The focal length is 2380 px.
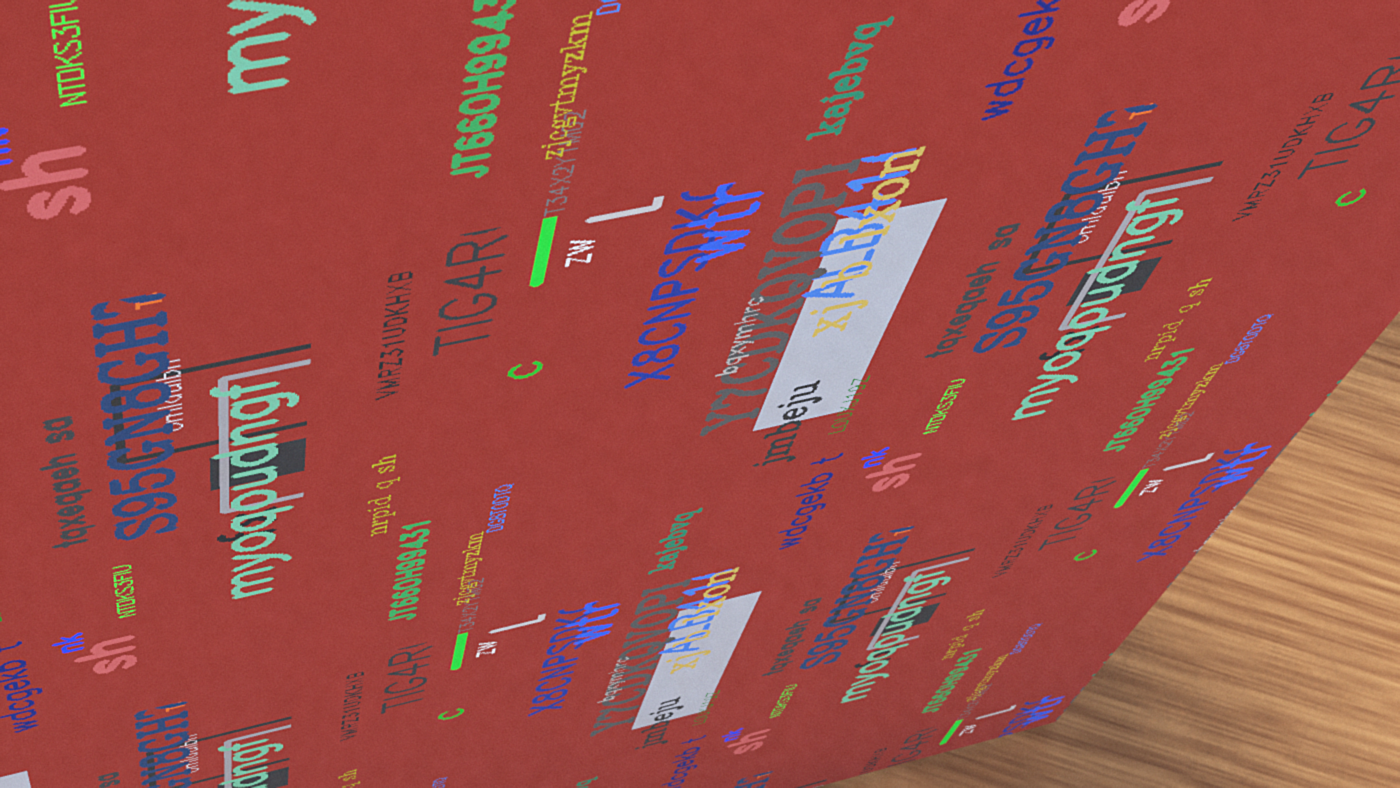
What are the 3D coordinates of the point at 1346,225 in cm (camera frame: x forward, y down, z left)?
(27.3, -1.9, -7.4)

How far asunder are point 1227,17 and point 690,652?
0.461 ft

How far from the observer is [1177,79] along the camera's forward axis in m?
0.23

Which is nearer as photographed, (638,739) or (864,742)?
(638,739)

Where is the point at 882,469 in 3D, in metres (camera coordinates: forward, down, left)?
(0.294, 0.009, -0.023)

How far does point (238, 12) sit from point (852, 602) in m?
0.18

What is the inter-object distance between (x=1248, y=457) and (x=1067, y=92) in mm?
125

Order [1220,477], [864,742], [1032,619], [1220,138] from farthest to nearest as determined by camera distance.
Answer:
[864,742] > [1032,619] > [1220,477] > [1220,138]

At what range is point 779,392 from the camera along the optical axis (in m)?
0.26

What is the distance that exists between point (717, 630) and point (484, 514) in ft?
0.23

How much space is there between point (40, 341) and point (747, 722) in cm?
18.6

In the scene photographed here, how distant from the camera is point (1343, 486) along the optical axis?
0.47 meters

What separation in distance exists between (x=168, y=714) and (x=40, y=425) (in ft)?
0.27

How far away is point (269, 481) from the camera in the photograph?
24.2cm

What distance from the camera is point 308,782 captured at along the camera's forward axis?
0.33m

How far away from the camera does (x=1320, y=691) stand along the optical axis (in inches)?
17.49

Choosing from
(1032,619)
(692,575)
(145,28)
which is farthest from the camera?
(1032,619)

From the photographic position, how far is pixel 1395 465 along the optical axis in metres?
0.47

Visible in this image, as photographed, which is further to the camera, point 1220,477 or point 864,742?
point 864,742

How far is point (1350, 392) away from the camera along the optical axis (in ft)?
1.57

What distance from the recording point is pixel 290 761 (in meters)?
0.32

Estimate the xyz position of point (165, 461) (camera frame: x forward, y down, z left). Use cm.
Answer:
(23.1, 0.7, 5.2)

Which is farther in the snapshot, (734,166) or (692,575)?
(692,575)
